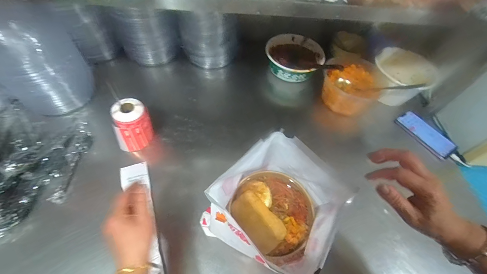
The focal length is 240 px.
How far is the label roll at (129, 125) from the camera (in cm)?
53.7
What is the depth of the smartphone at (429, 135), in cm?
64.8
